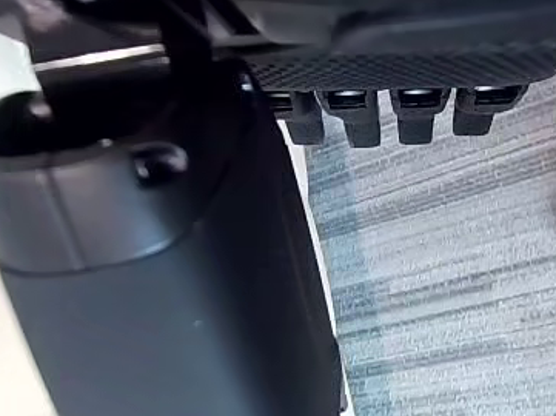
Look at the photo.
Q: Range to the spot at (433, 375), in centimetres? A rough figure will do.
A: approx. 57 cm
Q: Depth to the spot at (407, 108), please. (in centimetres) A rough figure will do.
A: approx. 11 cm
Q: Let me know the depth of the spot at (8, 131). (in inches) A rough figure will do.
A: approx. 2 in
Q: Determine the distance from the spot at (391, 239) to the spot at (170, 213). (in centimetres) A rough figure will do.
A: approx. 60 cm
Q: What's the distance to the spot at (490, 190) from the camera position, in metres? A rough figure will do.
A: approx. 0.56 m
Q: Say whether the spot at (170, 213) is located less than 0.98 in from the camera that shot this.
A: no
